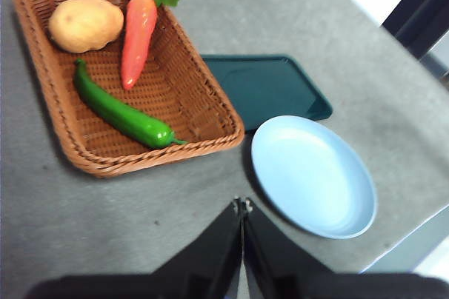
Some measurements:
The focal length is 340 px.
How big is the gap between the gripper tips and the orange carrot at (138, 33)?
0.377 metres
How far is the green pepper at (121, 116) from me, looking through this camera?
0.374 metres
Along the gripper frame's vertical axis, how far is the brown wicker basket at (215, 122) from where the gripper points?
down 0.052 metres
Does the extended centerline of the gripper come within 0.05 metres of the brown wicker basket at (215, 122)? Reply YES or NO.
NO
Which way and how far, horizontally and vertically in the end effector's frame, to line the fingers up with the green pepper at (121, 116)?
left 0.135 metres, then down 0.034 metres
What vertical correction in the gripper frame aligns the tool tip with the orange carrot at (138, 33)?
up 0.049 metres
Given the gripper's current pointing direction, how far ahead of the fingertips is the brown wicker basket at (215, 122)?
0.283 metres
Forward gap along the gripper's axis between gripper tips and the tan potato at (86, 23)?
0.313 metres
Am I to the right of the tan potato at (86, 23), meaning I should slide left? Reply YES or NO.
YES
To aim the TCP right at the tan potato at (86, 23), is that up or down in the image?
up
